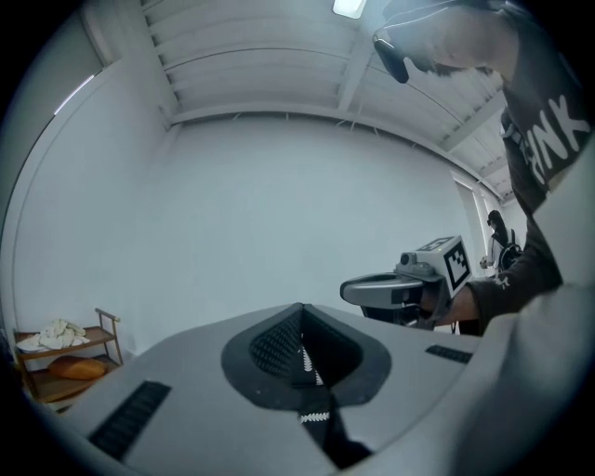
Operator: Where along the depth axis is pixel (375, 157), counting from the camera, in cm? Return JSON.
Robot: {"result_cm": 142.3}
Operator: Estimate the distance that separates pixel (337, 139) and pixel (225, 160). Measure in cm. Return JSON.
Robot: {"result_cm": 124.9}
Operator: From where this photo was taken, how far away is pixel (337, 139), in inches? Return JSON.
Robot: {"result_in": 55.3}
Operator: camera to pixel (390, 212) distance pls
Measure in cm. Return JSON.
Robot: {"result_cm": 126.9}
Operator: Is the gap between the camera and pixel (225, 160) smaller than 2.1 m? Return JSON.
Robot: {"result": true}
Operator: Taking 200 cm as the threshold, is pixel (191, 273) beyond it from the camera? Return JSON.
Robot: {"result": false}
